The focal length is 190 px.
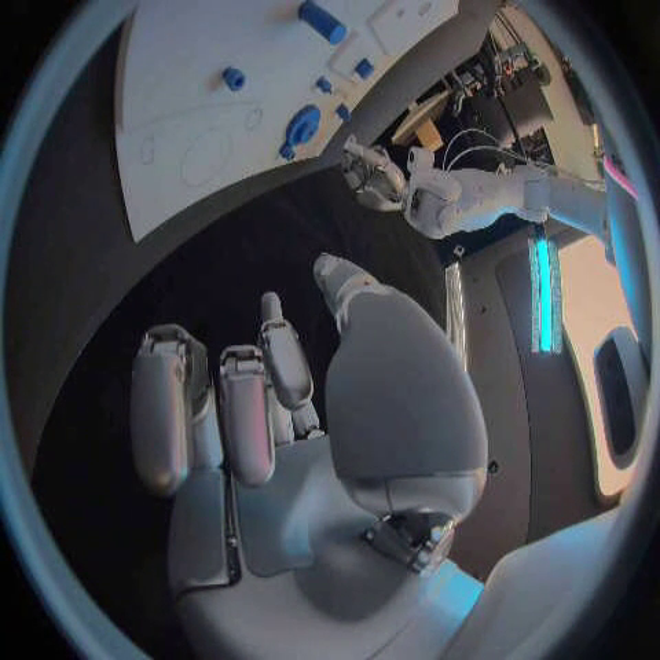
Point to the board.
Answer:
[191,83]

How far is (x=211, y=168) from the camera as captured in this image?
161mm

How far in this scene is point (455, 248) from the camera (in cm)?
211.7

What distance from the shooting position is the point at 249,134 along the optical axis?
163mm

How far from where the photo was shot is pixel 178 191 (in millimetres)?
144

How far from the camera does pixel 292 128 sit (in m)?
0.203

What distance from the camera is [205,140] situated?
0.122 m

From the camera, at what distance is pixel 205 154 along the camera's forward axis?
0.450ft
